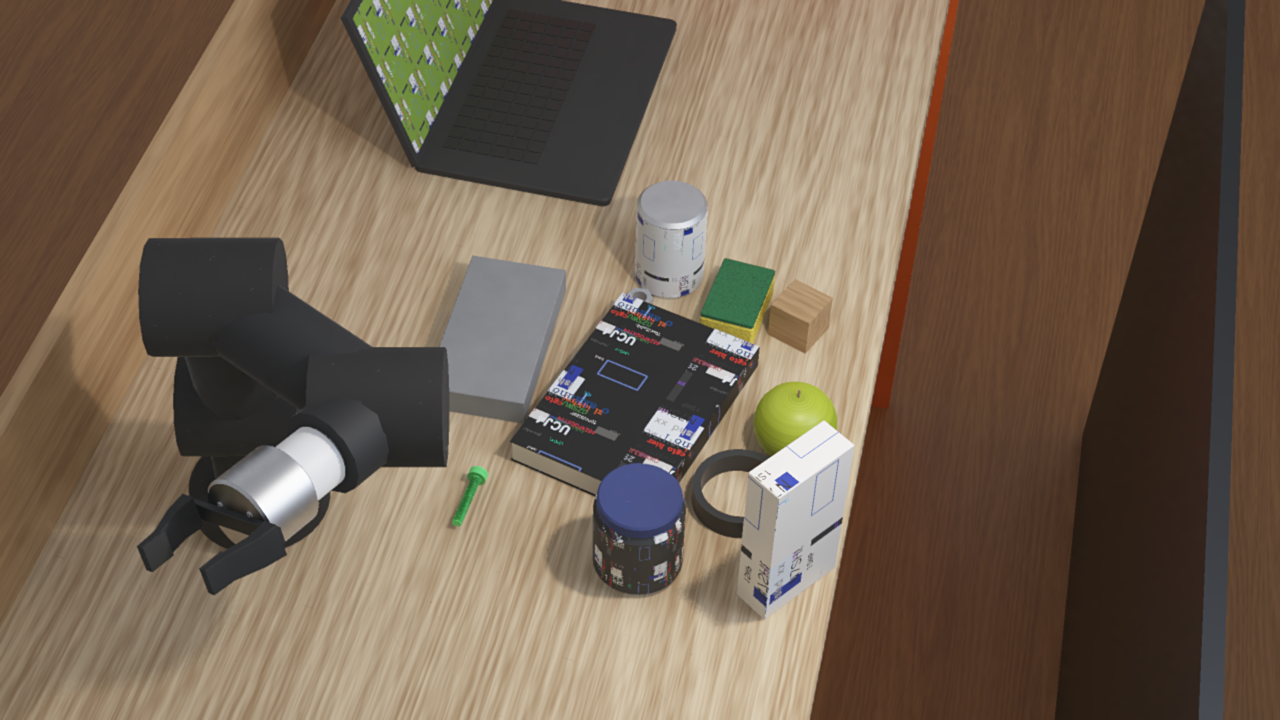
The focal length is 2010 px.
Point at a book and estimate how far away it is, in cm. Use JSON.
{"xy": [635, 397], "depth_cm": 202.1}
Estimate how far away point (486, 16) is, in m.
2.45
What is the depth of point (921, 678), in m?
2.91
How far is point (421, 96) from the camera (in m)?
2.29
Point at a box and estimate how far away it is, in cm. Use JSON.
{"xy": [793, 518], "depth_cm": 178.7}
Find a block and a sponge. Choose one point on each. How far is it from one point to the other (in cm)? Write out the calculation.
Block: at (800, 316), depth: about 207.8 cm
Sponge: at (738, 299), depth: about 210.7 cm
Offset in the image plane: about 6.5 cm
Depth offset = 210.7 - 207.8 = 2.9 cm
Straight-line distance = sqrt(offset in the image plane^2 + depth offset^2) = sqrt(6.5^2 + 2.9^2) = 7.1 cm
